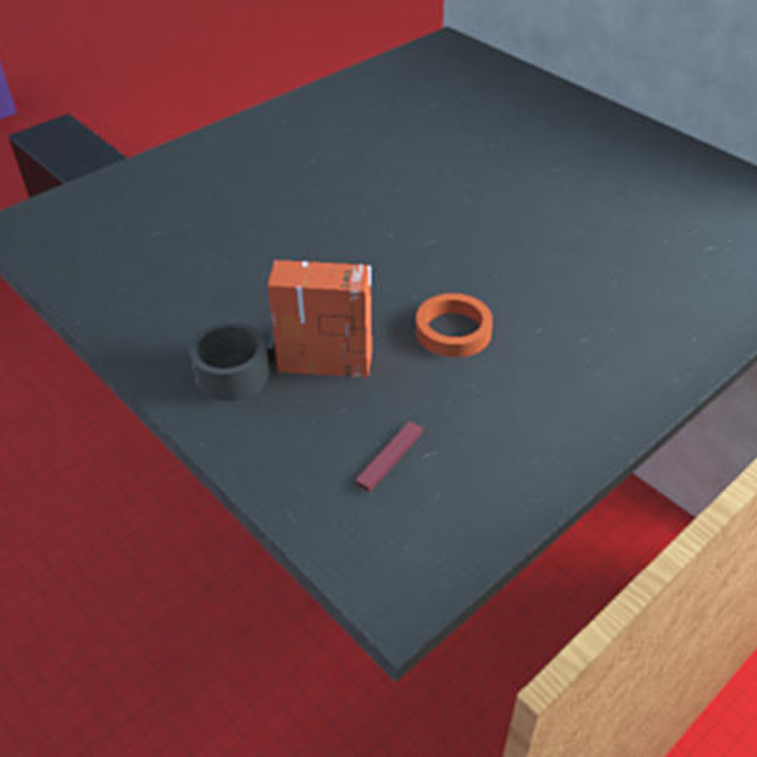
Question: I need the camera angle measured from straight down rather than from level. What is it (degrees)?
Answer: 44 deg

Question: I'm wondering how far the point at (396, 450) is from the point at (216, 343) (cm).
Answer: 28.3 cm

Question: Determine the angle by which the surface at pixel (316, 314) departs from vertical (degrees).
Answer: 0 deg

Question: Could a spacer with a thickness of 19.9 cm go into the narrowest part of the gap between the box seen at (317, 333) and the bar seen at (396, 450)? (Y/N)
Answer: N

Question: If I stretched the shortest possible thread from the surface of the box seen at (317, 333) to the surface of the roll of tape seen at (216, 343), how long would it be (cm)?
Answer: 1.2 cm

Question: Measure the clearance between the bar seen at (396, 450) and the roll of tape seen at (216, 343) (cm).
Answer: 18.8 cm

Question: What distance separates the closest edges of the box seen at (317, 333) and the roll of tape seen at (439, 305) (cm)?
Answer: 6.7 cm

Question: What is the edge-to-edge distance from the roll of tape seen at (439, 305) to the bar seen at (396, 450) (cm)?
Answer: 13.1 cm

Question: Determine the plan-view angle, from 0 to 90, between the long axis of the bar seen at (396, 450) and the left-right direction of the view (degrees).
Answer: 55 deg

